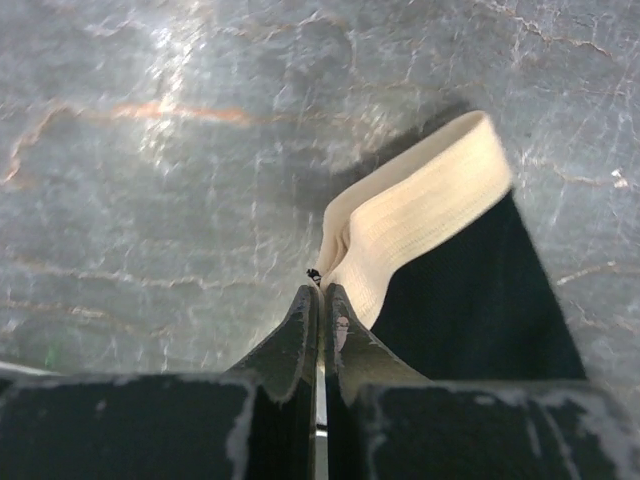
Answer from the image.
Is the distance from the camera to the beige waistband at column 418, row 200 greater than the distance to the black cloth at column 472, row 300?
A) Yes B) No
B
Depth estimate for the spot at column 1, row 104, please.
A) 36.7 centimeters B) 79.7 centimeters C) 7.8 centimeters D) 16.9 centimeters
D
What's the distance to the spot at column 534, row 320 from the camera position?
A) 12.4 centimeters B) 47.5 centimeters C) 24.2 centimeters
C
